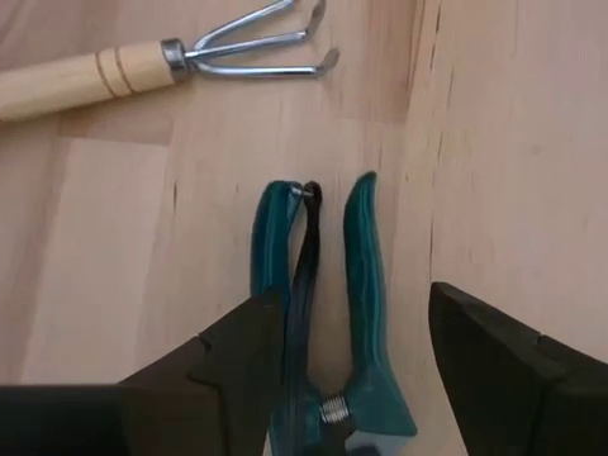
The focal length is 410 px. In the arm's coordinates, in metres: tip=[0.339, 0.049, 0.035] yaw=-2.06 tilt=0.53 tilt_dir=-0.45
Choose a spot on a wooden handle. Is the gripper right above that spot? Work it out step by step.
Wooden handle: pixel (4, 96)
Going straight down, the gripper lands at: (353, 300)
Error right in the picture: about -0.126 m
Error up in the picture: about 0.072 m
Picture right, in the arm's axes = (cos(yaw), sin(yaw)) = (cos(-2.06), sin(-2.06)) = (-0.470, -0.883)
Picture up, in the arm's axes = (-sin(yaw), cos(yaw)) = (0.883, -0.470)
Move = error right * picture right + error up * picture up = -0.126 * (-0.470, -0.883) + 0.072 * (0.883, -0.470) = (0.123, 0.077) m
Target = tip + move = (0.339, 0.049) + (0.123, 0.077) = (0.462, 0.126) m
Length of the move = sqrt(0.123^2 + 0.077^2) = 0.145 m
Lined up (within 0.02 m)? 0.145 >= 0.02, so no
